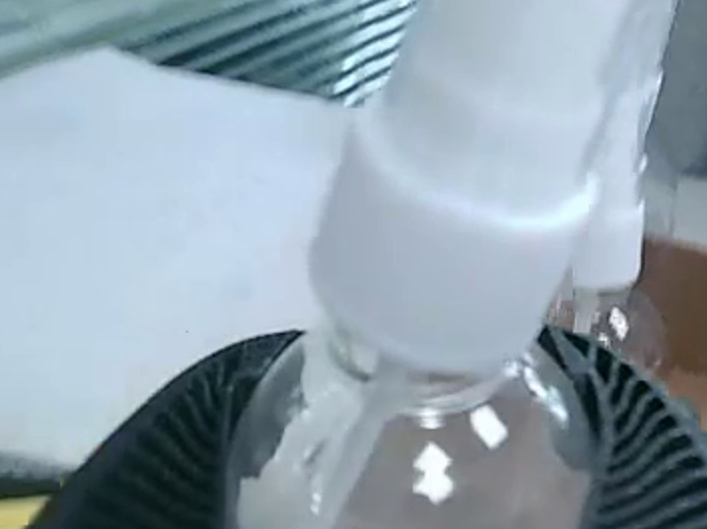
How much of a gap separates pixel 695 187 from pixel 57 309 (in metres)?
0.330

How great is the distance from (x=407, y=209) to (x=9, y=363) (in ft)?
1.199

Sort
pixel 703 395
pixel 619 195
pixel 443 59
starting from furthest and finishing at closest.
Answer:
pixel 703 395
pixel 619 195
pixel 443 59

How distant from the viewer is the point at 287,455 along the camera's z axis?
10.0 cm

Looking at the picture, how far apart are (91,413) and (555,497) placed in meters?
0.303

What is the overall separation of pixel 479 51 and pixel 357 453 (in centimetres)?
4.5

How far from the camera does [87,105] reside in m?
0.697

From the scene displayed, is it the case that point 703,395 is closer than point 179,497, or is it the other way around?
point 179,497

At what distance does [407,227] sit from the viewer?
0.260 feet

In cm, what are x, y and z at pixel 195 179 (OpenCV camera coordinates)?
(-9.5, -5.2, 55.5)

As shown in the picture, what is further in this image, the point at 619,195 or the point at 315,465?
the point at 619,195

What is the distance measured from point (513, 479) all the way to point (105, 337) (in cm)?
34.5

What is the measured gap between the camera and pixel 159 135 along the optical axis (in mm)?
626

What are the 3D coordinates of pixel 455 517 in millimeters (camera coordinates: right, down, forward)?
(11, 26, 96)

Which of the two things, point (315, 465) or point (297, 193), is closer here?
point (315, 465)

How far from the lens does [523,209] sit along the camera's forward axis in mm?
78

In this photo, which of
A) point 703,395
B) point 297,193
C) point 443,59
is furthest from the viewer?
point 297,193

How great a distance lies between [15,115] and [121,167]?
0.156 m

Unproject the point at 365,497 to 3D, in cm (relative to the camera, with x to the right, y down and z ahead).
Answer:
(0.1, 2.4, 9.6)

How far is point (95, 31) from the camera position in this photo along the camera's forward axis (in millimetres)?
936

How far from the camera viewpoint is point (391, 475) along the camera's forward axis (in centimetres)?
9.5

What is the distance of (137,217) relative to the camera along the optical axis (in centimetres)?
51.8

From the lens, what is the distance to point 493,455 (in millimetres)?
96
